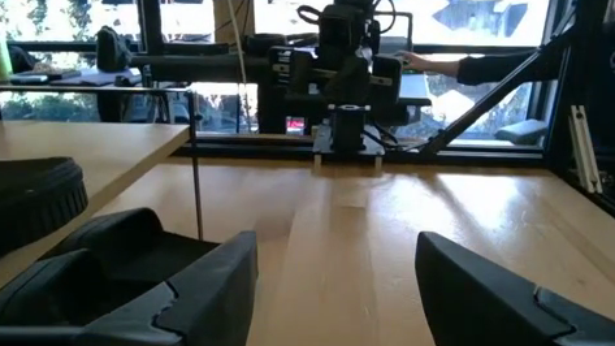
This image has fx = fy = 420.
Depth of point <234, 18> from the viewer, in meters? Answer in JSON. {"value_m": 1.130}
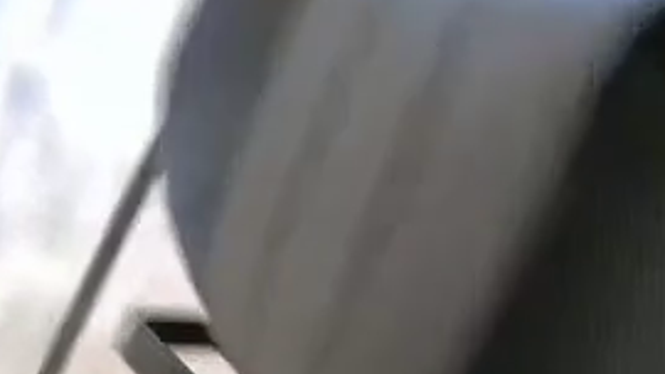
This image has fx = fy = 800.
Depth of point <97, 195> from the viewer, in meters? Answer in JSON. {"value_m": 1.998}
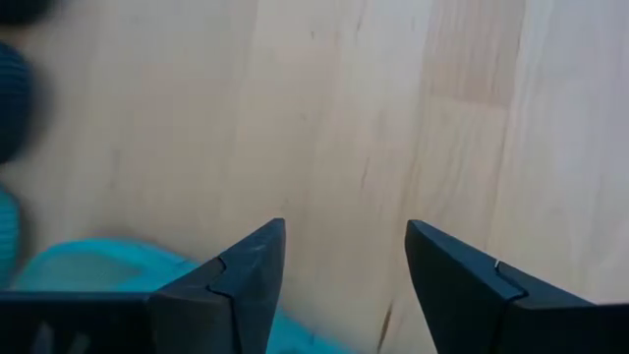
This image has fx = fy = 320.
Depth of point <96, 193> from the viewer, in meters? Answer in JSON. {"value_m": 0.190}
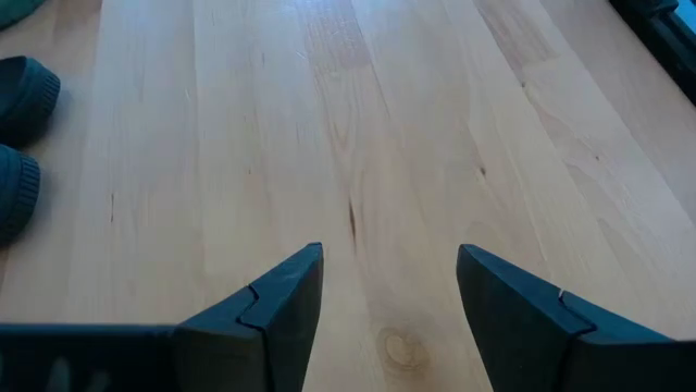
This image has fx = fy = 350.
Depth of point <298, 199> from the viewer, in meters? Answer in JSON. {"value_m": 0.236}
